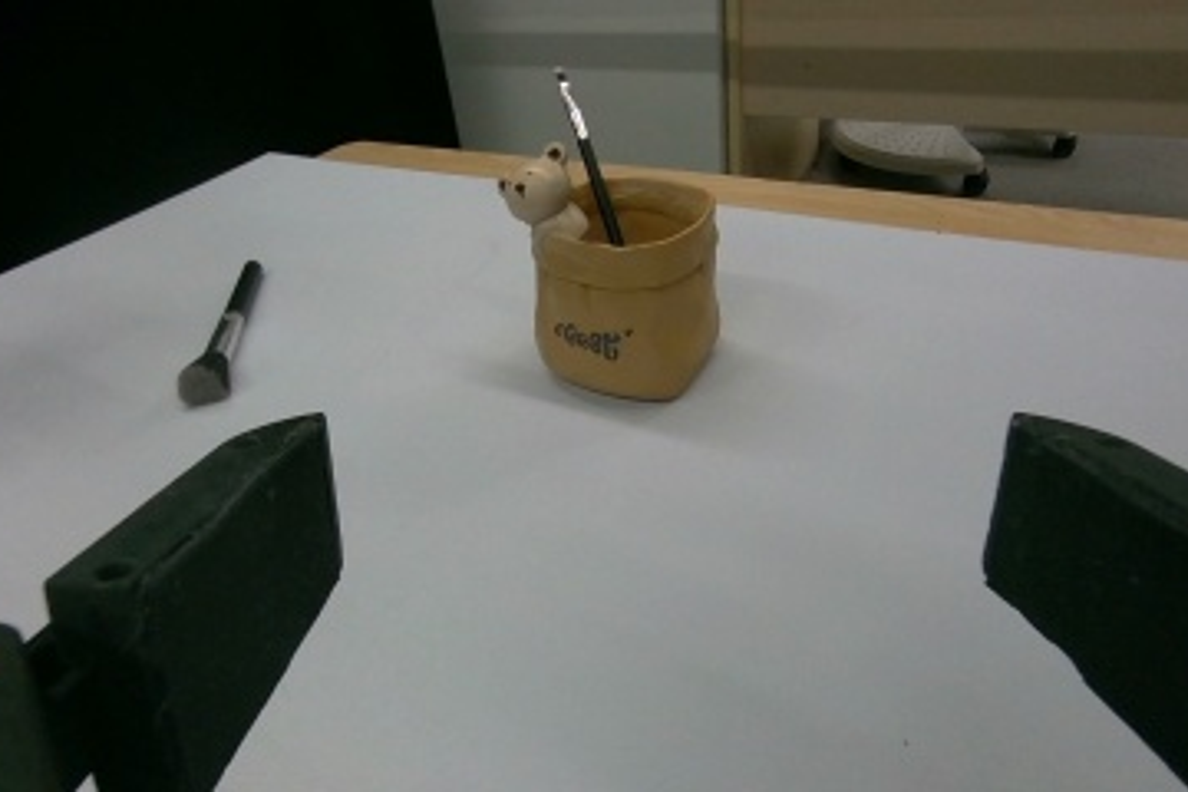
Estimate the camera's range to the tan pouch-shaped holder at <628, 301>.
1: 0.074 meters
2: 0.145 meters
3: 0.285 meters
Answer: 3
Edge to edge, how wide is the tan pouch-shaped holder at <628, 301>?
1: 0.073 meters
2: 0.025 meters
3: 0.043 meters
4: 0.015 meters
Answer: 1
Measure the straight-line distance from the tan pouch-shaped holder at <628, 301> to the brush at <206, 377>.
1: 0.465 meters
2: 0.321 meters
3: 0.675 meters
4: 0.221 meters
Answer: 4
